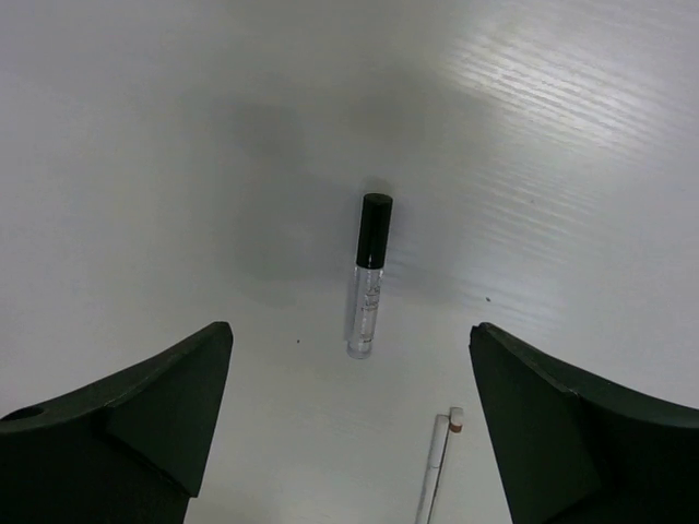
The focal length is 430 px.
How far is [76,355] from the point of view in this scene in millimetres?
280

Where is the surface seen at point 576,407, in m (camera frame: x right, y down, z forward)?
(0.041, 0.026, 0.079)

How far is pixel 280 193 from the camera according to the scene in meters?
0.209

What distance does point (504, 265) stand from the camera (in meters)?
0.210

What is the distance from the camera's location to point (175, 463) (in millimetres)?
102

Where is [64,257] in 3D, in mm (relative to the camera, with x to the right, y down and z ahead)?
(-168, -6, 245)

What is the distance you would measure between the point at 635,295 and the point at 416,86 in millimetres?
145

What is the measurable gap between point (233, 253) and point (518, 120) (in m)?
0.152

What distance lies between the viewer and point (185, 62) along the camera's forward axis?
0.187 m

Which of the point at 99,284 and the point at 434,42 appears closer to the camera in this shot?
the point at 434,42

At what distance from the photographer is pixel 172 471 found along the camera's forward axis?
0.099 m

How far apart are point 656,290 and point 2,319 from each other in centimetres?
38.1

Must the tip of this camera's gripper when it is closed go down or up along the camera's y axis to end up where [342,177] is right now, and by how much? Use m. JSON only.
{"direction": "up", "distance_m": 0.064}

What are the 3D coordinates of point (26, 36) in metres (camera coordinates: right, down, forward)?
(-0.149, -0.104, 0.192)

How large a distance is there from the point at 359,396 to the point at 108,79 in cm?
21.3

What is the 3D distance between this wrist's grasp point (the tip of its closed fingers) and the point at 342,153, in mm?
87

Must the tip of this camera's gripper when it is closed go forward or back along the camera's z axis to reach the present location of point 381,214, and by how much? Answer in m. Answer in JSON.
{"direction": "forward", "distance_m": 0.047}

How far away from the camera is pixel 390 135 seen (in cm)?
18.9

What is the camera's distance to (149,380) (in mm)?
92

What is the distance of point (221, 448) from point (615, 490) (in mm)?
288

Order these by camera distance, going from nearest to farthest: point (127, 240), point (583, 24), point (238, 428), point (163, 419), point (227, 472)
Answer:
point (163, 419) → point (583, 24) → point (127, 240) → point (238, 428) → point (227, 472)

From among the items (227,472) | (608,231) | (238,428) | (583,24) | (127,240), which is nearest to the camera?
(583,24)

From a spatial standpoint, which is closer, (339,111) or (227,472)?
(339,111)

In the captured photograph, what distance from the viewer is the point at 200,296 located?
0.244 metres

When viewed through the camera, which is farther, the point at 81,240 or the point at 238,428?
the point at 238,428

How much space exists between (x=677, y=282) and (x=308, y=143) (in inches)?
7.31

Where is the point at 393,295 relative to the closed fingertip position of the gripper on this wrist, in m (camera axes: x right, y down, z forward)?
(0.022, -0.007, 0.078)
